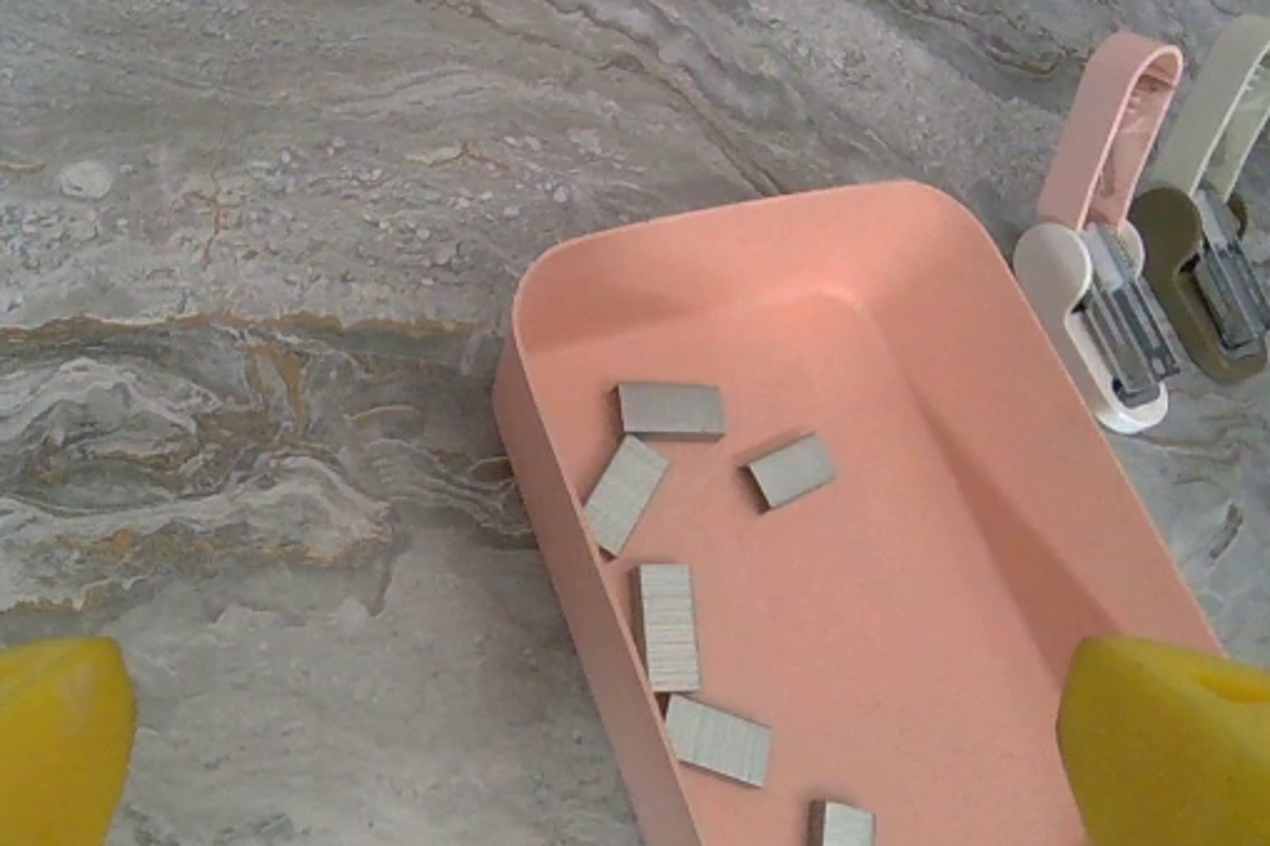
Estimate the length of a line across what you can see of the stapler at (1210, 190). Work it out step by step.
Actual size: about 10.4 cm
Edge pixels: (1194, 360), (1227, 27)
Apparent size = sqrt((1227 - 1194)^2 + (360 - 27)^2) = 335 px
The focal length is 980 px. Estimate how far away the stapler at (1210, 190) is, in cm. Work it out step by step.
Depth = focal length * actual size / apparent size = 980 * 10.4 / 335 = 30.4 cm
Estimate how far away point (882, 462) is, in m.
0.256
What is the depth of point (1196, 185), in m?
0.310
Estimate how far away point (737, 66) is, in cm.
30.5
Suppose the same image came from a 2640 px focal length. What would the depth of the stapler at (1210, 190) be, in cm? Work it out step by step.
Depth = focal length * actual size / apparent size = 2640 * 10.4 / 335 = 82.0 cm
